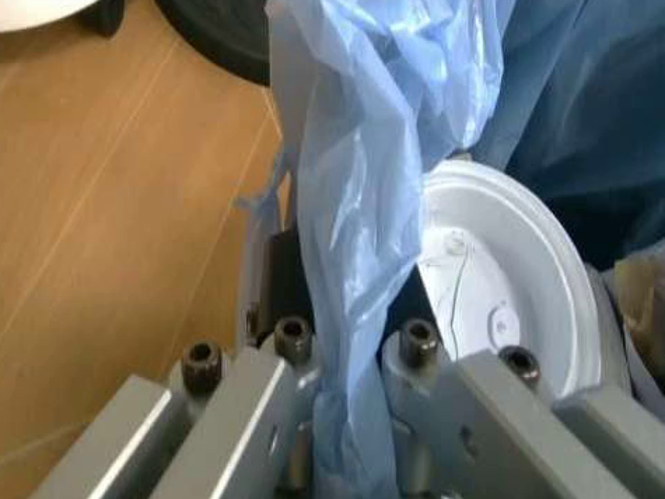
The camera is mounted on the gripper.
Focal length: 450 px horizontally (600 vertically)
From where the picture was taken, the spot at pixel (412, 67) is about nine centimetres away.
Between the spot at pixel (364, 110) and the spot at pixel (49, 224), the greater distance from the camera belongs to the spot at pixel (49, 224).
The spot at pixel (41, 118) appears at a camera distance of forty-eight centimetres.
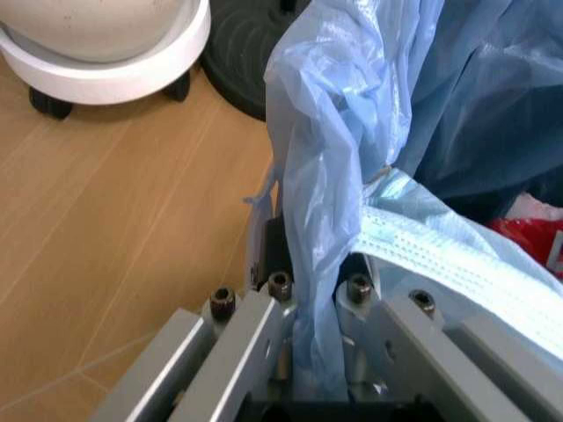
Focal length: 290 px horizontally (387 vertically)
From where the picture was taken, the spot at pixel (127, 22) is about forty-four centimetres away.
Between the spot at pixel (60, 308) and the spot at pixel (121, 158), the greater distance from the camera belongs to the spot at pixel (121, 158).
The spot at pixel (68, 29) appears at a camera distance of forty-two centimetres.
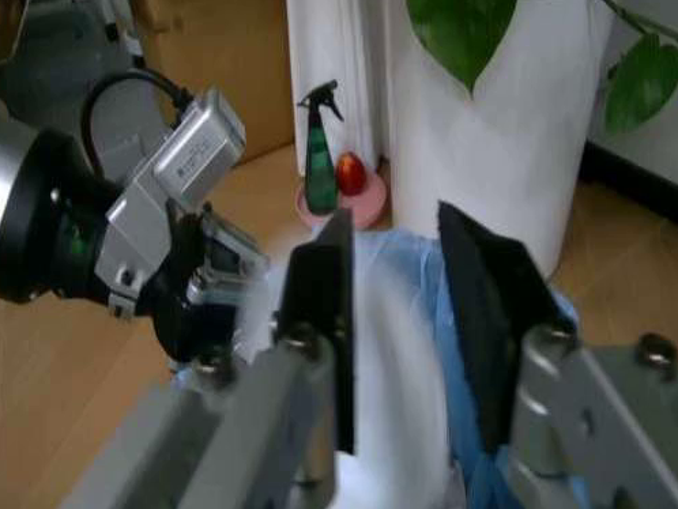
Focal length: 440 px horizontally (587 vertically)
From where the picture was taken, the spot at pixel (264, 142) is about one hundred twenty-four centimetres away.
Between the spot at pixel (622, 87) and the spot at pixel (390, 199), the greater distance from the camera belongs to the spot at pixel (390, 199).
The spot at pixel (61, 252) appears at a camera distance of twenty-two centimetres.
